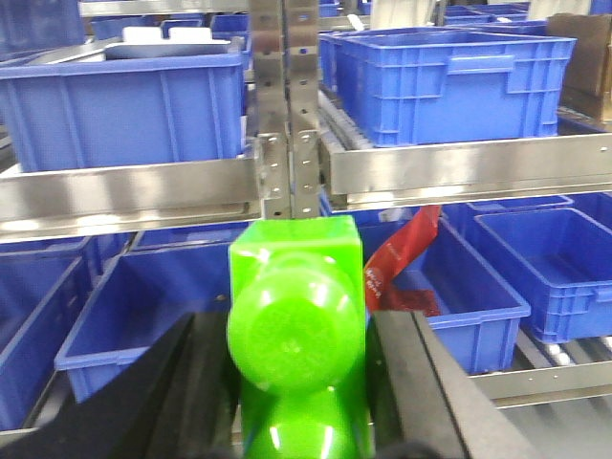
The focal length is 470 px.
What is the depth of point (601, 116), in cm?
81.3
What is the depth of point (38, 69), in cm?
63.2
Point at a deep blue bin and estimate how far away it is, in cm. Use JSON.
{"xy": [128, 112], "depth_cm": 68.1}
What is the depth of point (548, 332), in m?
1.143
